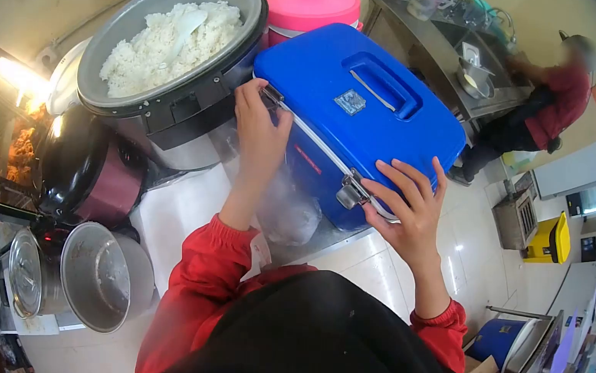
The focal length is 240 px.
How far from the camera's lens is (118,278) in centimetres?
41.8

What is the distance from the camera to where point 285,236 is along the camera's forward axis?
1.563 ft

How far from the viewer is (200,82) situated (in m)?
0.271

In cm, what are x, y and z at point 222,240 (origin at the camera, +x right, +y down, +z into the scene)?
(-9.8, 6.9, 29.0)

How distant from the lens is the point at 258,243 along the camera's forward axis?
19.52 inches

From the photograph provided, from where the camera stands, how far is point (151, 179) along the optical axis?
0.529 metres

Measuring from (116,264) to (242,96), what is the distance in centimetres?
50.2

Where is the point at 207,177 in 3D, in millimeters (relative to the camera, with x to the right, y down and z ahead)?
(-215, -23, 538)

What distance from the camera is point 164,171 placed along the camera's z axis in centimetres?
56.0

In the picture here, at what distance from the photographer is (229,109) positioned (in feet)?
1.021

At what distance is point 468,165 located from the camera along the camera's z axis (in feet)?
4.786

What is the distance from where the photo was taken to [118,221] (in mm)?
433

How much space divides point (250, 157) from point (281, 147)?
0.040 metres

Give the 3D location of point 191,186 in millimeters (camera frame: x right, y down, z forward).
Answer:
(-254, -2, 527)
